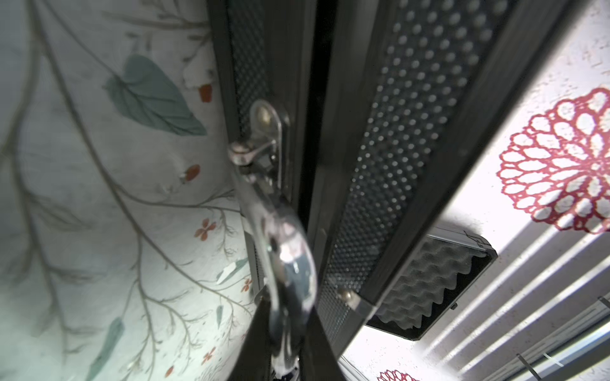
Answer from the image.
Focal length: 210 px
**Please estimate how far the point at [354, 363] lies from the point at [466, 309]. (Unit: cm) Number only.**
49.3

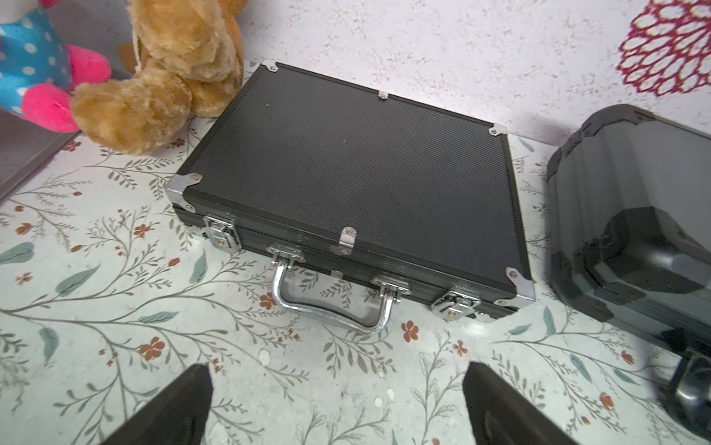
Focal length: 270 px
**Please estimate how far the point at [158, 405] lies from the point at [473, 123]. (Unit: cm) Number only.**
33.8

